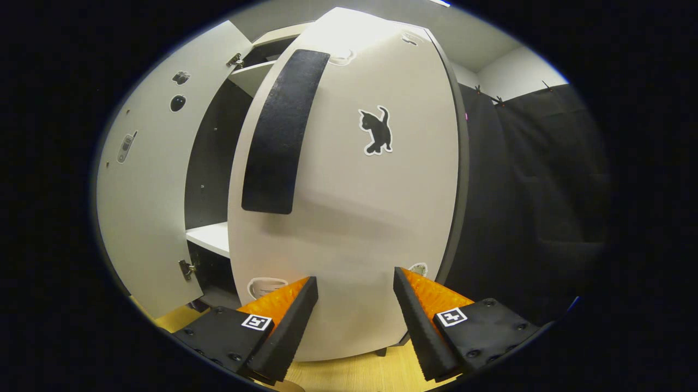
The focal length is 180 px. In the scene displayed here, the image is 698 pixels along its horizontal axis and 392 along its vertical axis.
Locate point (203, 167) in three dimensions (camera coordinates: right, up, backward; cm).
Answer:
(-34.3, 8.8, -29.5)

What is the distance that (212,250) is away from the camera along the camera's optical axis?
0.763 feet

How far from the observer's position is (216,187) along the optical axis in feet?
1.17

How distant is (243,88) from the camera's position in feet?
1.13

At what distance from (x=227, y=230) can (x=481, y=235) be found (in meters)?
0.67

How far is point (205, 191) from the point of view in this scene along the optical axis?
31.5 centimetres

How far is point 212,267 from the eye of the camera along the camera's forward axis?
336 millimetres

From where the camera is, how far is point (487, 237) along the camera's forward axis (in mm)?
374

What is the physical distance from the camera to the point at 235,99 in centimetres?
33.0

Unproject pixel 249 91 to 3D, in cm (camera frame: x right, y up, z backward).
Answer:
(-31.4, 38.8, -37.2)

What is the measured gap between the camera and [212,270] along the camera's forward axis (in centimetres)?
33.5

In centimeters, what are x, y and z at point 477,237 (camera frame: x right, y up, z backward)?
(34.6, -11.3, -37.0)

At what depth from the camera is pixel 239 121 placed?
385 millimetres
